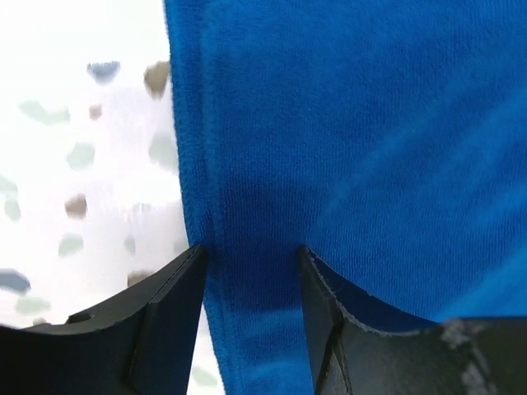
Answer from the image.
Estimate the left/right move needed to align the gripper with the blue cloth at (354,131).
[A] 4.5 centimetres to the right [B] 4.5 centimetres to the left
Answer:
A
The blue cloth: how far in front of the fingers, along the direction the hand points?
[A] 4.7 centimetres [B] 3.3 centimetres
Answer:
B
